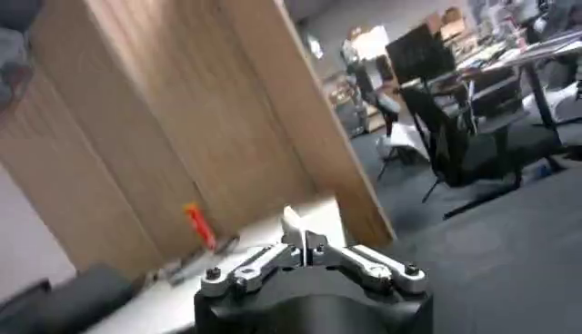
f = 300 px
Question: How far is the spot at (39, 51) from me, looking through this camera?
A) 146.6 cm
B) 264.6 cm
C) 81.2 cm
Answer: A) 146.6 cm

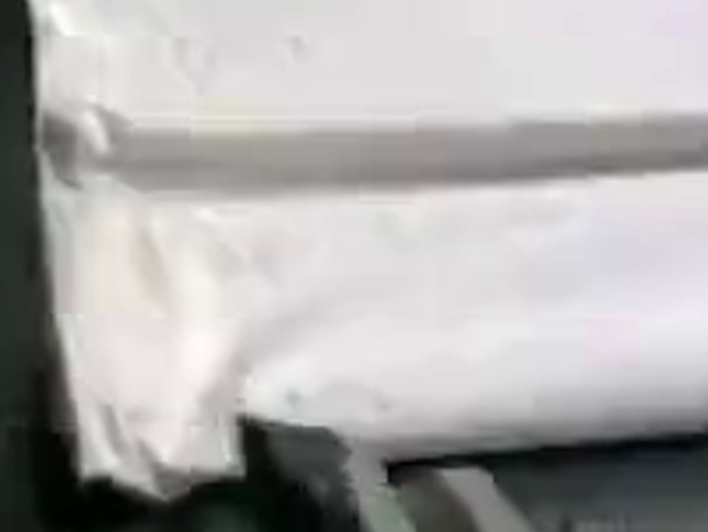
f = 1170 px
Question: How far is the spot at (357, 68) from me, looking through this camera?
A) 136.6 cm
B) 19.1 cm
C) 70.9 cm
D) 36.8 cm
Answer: D) 36.8 cm

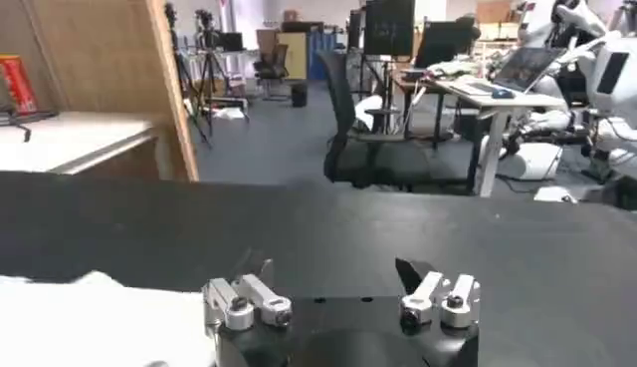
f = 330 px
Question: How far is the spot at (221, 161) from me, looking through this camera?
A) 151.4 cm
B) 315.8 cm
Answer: B) 315.8 cm

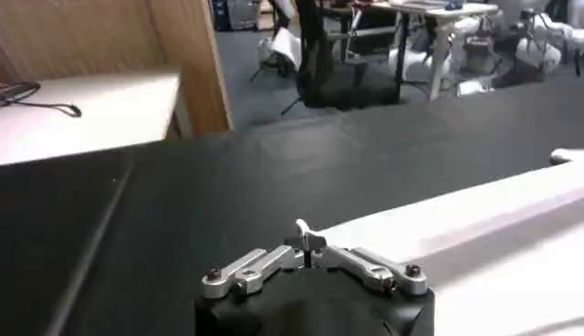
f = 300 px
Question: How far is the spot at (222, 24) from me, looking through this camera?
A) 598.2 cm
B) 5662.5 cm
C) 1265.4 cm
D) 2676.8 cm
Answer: A) 598.2 cm

